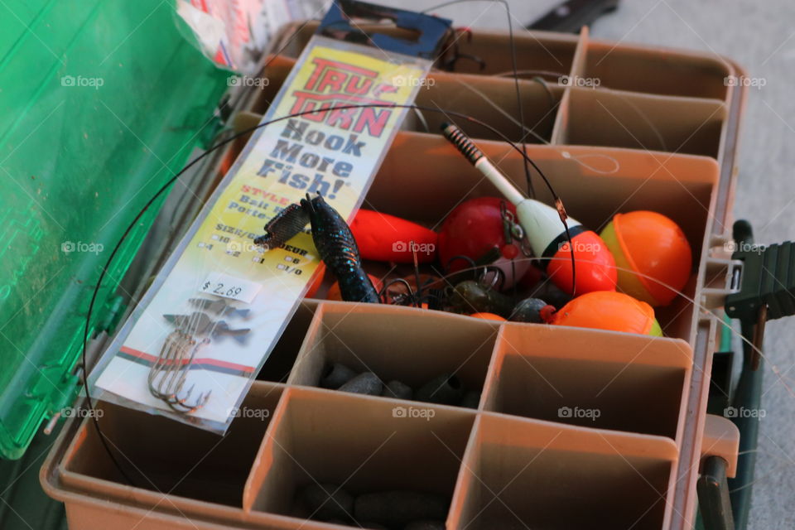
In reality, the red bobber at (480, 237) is 1.5 inches wide.
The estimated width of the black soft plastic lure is 0.6 inches.
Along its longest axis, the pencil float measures 3.7 inches.
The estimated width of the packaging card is 2.0 inches.
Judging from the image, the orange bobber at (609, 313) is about 1.5 inches long.
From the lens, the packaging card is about 20.9 inches away.
